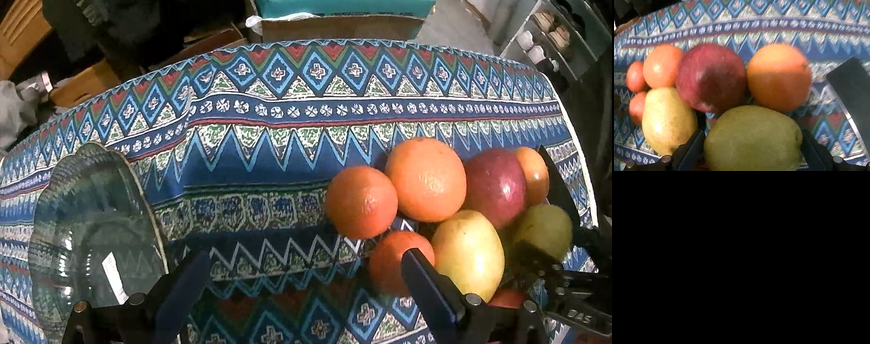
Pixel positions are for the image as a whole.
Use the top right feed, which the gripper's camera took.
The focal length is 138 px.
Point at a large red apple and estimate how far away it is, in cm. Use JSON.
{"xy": [711, 78], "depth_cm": 10.5}
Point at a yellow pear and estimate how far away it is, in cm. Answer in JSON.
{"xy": [667, 120], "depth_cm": 10.5}
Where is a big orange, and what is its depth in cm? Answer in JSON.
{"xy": [779, 78], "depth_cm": 10.8}
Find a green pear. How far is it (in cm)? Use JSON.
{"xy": [753, 147], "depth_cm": 8.9}
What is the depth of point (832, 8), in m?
0.173
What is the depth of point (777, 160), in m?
0.088
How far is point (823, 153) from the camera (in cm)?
7.5
